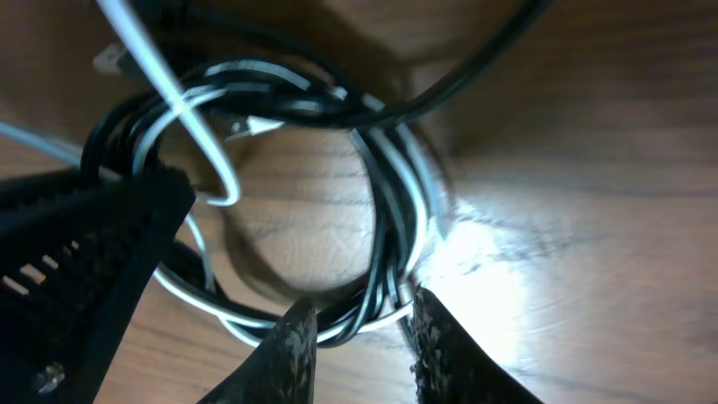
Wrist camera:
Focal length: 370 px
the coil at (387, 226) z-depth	125 millimeters
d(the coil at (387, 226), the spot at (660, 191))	80 millimeters
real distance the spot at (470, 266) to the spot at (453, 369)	68 millimeters
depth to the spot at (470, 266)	131 millimeters
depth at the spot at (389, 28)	110 millimeters
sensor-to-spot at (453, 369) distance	68 millimeters
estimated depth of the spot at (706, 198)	100 millimeters
